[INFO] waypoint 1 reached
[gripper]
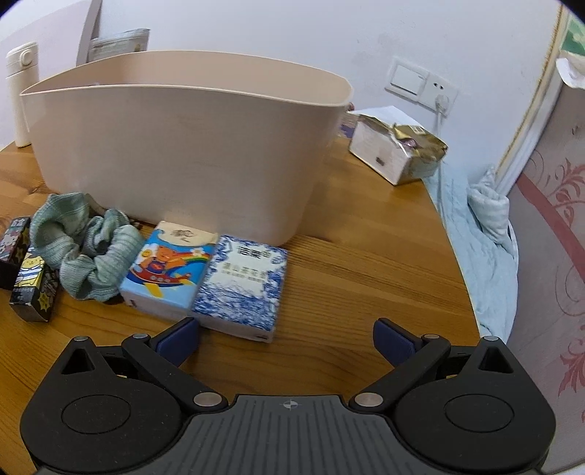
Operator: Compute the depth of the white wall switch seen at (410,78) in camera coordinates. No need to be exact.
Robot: 48 centimeters, roughly.
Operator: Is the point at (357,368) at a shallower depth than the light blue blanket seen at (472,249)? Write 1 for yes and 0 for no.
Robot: 1
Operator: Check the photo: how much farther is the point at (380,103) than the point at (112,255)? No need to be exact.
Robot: Estimated 39 centimeters.
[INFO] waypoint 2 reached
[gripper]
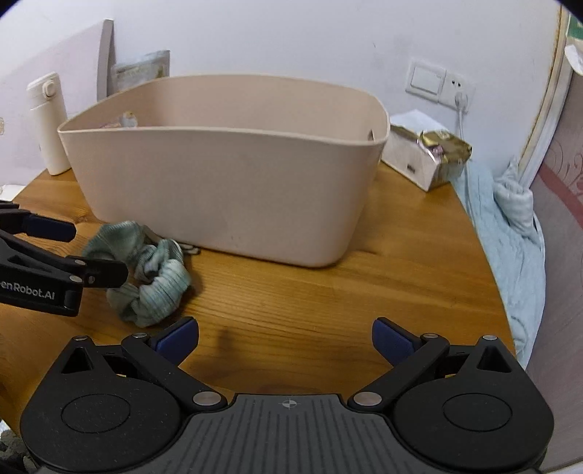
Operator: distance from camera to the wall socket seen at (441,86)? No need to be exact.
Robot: The wall socket seen at (441,86) sits about 47 centimeters away.
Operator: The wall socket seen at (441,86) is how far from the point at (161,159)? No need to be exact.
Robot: Close to 63 centimeters.
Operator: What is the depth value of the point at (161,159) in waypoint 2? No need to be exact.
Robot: Approximately 16 centimeters.
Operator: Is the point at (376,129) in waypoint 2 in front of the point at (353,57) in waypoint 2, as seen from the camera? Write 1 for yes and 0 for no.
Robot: 1
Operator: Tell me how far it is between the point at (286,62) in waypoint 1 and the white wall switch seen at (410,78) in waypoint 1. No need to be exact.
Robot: That's roughly 40 centimeters.
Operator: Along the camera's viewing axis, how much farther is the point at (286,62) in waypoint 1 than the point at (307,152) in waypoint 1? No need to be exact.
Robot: Approximately 11 centimeters.
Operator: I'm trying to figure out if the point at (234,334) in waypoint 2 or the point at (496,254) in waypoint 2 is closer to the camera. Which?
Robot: The nearer one is the point at (234,334) in waypoint 2.
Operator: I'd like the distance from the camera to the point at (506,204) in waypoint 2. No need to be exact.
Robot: Close to 42 centimeters.
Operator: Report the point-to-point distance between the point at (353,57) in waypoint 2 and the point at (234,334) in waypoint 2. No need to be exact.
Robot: roughly 61 centimeters
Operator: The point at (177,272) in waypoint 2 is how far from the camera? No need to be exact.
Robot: Close to 19 centimeters.
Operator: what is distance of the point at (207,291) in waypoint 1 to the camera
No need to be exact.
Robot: The depth is 15 centimeters.
